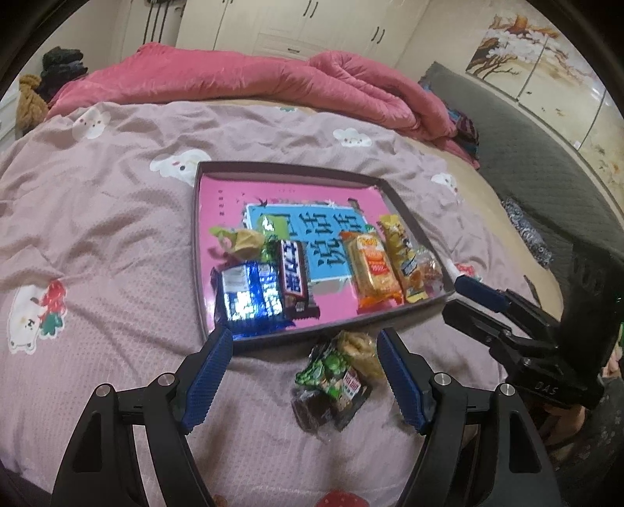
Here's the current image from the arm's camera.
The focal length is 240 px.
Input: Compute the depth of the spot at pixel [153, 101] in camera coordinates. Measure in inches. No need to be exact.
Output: 15 in.
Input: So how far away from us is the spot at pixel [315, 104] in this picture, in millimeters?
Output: 628 mm.
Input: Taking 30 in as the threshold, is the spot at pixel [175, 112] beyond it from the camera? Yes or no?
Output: No.
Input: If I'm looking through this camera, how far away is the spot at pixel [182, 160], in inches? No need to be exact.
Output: 11 in.
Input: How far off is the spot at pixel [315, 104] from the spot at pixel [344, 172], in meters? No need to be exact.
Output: 0.46 m.
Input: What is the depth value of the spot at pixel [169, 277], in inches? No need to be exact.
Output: 8 in.
